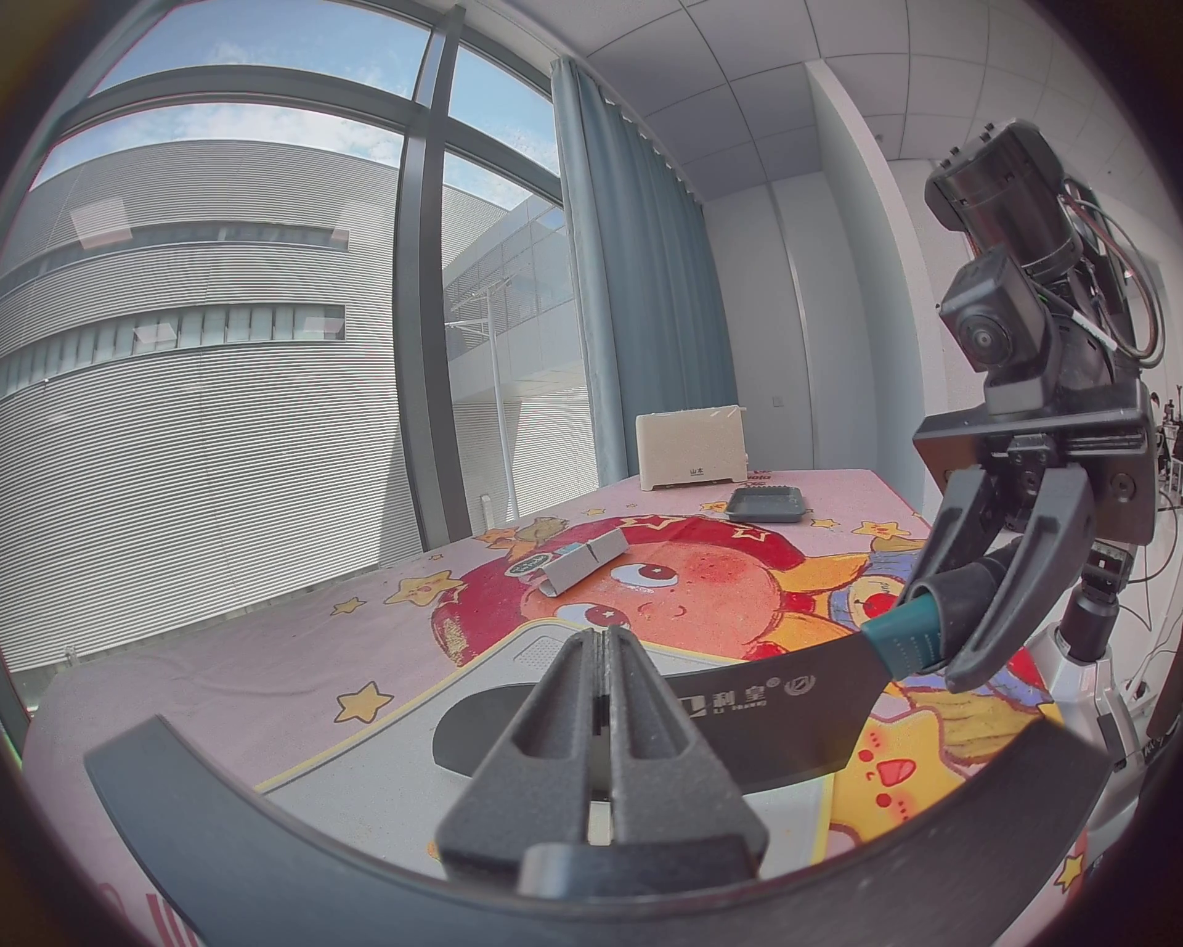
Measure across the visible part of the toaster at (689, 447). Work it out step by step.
Physical span ≈ 22.1 cm
Opposite edges: (637, 452), (743, 443)
Apparent span = √((743 − 637)² + (452 − 443)²) = 106 px
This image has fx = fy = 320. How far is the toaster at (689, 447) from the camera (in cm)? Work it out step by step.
Depth = focal length × physical span ÷ apparent span = 320 × 22.1 ÷ 106 = 66.7 cm
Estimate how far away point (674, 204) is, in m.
1.819
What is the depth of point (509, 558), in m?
0.367
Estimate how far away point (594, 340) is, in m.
1.039
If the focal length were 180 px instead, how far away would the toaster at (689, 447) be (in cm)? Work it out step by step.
Depth = focal length × physical span ÷ apparent span = 180 × 22.1 ÷ 106 = 37.5 cm
